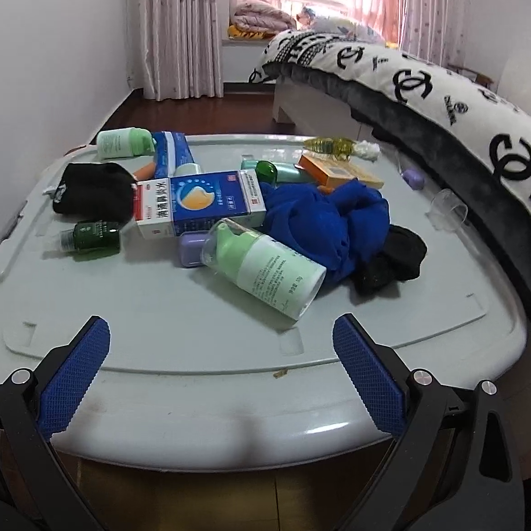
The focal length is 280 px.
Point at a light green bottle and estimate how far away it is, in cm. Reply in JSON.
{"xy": [264, 268], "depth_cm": 20.2}
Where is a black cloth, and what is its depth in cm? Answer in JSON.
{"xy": [94, 191], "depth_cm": 28.6}
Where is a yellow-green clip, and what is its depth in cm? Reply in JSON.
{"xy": [330, 145], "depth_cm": 42.1}
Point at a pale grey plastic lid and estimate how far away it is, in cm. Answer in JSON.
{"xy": [176, 325], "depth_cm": 21.1}
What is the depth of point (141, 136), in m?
0.391
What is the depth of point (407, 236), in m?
0.235
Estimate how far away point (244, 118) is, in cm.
157.3
